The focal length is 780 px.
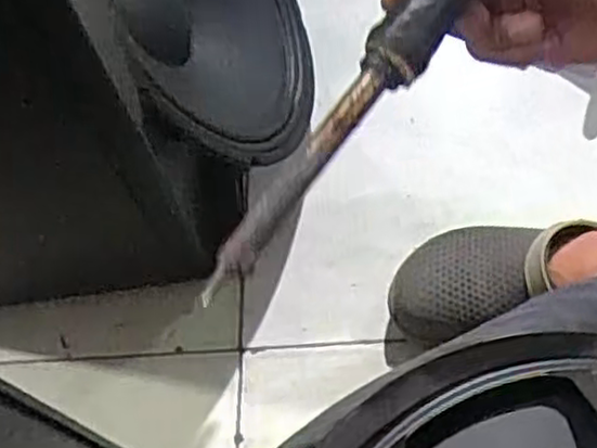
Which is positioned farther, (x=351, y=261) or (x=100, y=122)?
(x=351, y=261)

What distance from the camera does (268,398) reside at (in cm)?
63.3

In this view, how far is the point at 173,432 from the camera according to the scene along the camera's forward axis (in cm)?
62.7

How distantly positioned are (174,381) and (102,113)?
240 mm

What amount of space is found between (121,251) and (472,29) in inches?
15.72

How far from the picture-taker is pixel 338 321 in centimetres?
65.8

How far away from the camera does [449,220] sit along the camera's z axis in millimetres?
706

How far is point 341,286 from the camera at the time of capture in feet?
2.196

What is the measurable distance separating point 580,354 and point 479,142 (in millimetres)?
376

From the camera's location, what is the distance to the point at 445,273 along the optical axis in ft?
2.009

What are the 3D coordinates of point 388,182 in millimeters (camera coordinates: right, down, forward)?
(80, -36, 680)

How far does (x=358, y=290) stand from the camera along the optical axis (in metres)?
0.670

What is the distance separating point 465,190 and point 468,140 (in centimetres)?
4.9

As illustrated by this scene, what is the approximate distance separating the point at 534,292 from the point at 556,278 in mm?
19

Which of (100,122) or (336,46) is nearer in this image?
(100,122)

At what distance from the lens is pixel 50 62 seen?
47.2cm

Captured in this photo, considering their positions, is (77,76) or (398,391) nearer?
(398,391)

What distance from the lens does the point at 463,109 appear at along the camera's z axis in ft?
2.171

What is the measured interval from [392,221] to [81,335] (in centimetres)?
28.2

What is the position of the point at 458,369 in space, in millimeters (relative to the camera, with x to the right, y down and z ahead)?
(70, 63, 336)

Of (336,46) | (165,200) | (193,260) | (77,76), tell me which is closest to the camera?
(77,76)

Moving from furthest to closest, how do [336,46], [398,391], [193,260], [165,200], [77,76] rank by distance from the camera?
[336,46], [193,260], [165,200], [77,76], [398,391]

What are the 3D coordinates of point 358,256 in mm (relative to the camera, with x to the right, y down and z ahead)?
(53, 28, 682)
